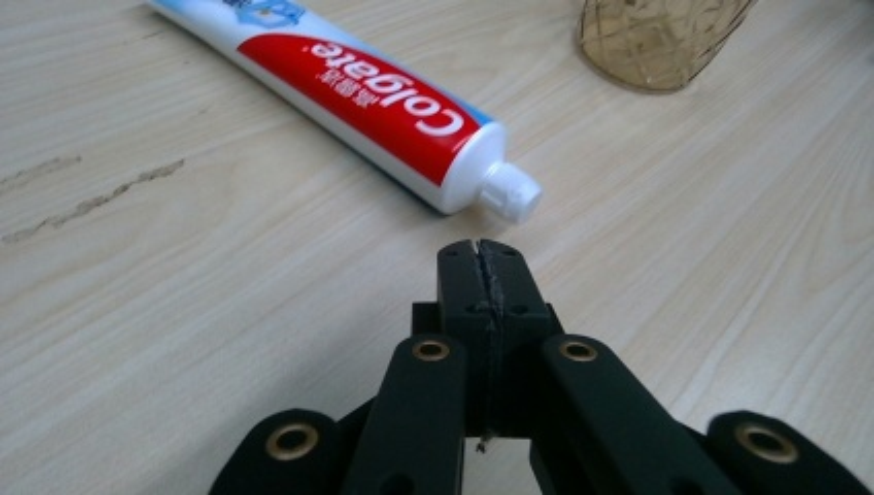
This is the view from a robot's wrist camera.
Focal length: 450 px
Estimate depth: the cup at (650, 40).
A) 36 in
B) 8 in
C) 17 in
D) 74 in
B
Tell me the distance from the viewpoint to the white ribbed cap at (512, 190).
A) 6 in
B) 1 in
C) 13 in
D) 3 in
A
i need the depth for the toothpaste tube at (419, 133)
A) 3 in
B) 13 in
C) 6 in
C
